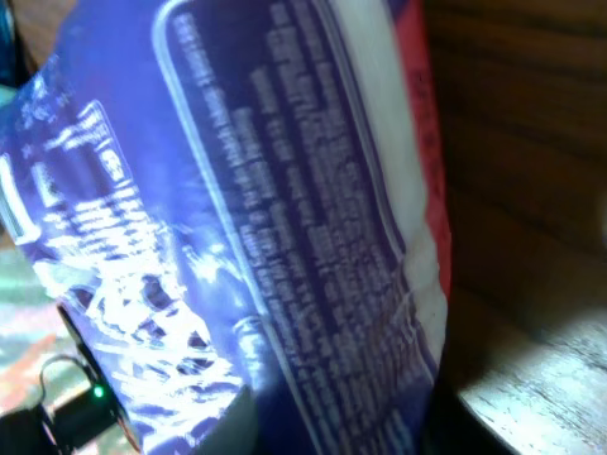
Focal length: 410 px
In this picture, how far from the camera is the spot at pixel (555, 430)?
92 mm
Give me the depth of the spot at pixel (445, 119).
81 mm
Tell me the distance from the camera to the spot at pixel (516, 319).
88 mm
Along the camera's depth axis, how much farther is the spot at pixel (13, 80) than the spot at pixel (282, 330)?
224 mm
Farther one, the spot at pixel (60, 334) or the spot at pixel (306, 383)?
the spot at pixel (60, 334)
